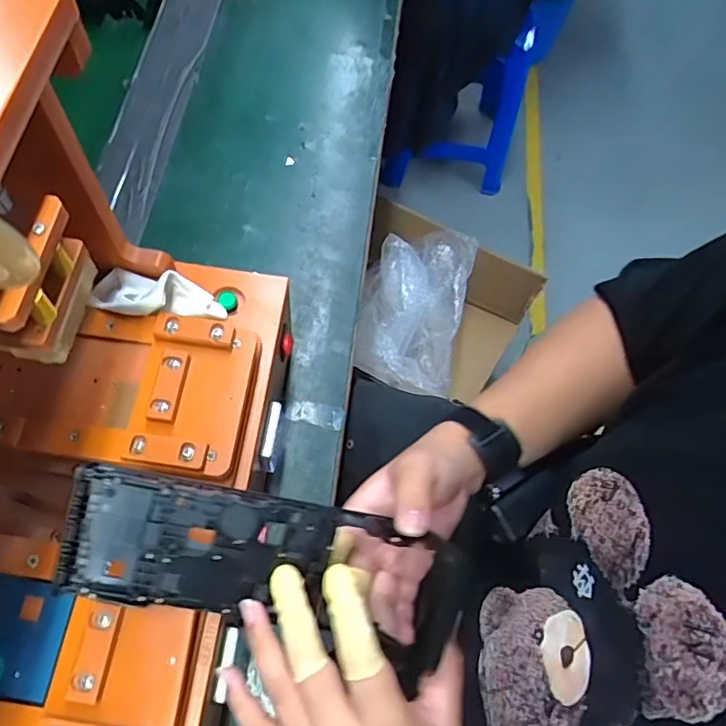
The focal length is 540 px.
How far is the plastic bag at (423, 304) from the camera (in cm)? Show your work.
Endpoints: (441, 230), (409, 392)
Real size ≈ 32.3 cm
Apparent size = √((441 - 409)² + (392 - 230)²) = 165 px
Depth = focal length · real size / apparent size = 540 · 32.3 / 165 = 105.7 cm
